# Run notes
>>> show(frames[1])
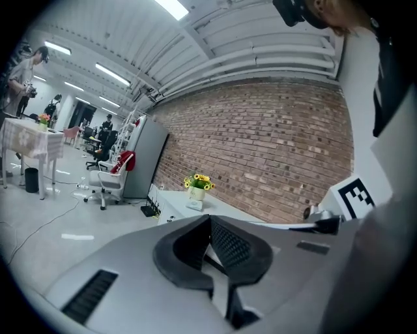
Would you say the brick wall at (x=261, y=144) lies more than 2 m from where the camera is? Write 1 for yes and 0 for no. 0
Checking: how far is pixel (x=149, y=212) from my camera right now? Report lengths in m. 1.37
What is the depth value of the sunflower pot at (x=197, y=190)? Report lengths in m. 0.64
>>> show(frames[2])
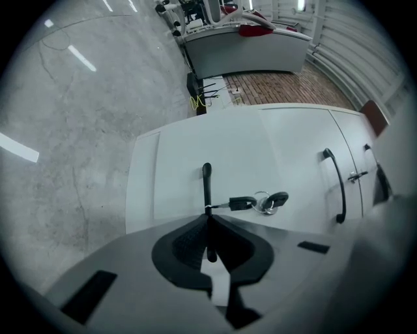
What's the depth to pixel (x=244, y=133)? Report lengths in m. 0.14
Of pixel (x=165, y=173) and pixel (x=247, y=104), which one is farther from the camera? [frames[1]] pixel (x=165, y=173)
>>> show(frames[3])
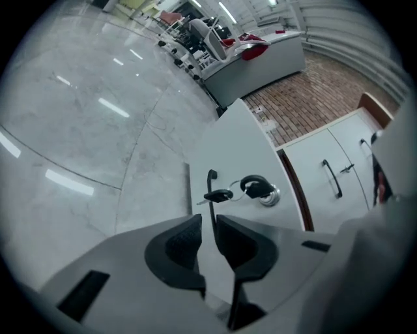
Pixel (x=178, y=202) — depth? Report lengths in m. 0.21
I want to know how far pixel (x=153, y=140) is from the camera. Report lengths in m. 0.22
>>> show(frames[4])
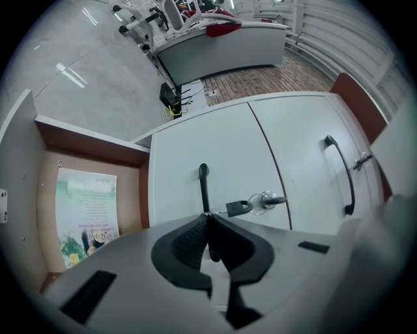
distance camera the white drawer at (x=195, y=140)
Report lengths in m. 0.15
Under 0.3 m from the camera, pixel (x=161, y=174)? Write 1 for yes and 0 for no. 1
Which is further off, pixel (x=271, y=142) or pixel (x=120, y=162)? pixel (x=120, y=162)
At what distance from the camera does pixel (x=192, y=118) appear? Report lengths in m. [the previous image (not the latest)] 0.44
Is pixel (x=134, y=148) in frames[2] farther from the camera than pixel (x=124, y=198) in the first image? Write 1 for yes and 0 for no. 0
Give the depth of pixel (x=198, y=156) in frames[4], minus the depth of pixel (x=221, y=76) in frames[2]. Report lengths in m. -0.86
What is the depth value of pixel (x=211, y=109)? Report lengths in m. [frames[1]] 1.42
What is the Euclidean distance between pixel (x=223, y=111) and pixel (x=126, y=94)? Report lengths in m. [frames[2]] 0.24
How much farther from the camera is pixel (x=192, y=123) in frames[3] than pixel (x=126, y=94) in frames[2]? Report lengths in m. 0.24
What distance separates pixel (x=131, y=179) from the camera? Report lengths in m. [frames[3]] 0.15
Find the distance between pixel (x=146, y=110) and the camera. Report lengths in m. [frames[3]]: 0.22
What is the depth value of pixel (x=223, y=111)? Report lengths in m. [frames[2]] 0.16
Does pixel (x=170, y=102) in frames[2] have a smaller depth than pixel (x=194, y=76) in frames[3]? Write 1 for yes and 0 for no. 1
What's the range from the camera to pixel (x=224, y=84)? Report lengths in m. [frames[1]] 1.41
